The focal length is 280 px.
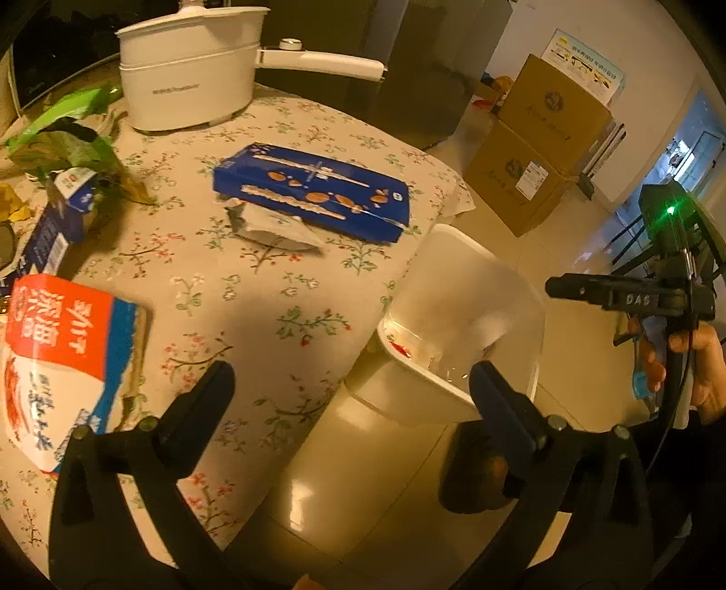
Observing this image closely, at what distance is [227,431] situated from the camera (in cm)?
14.6

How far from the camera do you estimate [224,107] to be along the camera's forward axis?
1.011 feet

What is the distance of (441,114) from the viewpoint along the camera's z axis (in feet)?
2.768

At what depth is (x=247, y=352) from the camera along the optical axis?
178mm

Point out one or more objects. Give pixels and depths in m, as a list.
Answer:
- pale wrapper (277, 227): 0.194 m
- flat blue box (313, 191): 0.223 m
- white pot (191, 77): 0.232 m

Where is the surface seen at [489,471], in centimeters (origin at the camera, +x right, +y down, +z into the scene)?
(23.7, 31.8, 35.4)

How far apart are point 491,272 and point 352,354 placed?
11.40 inches

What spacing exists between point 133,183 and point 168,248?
0.073m

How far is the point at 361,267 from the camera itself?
0.776 ft

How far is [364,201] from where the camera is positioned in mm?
235

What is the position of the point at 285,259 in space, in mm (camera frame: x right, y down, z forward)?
(-54, -22, 226)

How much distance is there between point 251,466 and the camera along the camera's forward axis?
0.455ft

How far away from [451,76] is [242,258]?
87.0cm

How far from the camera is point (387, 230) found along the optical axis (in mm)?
236

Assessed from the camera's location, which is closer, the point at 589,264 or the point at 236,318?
the point at 236,318

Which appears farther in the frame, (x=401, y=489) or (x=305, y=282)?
(x=401, y=489)

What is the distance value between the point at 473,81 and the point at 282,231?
1144 mm

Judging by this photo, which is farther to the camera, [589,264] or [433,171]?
[589,264]
